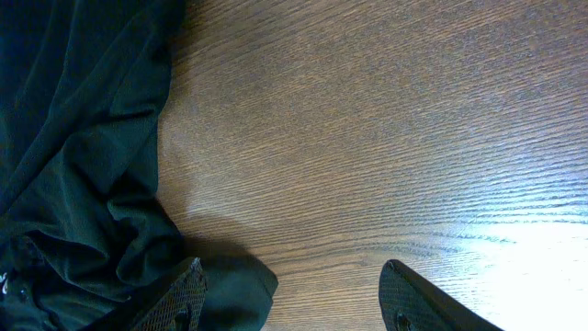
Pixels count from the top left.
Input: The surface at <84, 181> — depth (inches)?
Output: 9.5 inches
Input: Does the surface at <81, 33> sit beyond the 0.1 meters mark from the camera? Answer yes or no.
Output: yes
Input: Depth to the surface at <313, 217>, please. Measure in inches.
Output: 8.7 inches
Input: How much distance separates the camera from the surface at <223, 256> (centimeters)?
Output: 25.0 centimeters
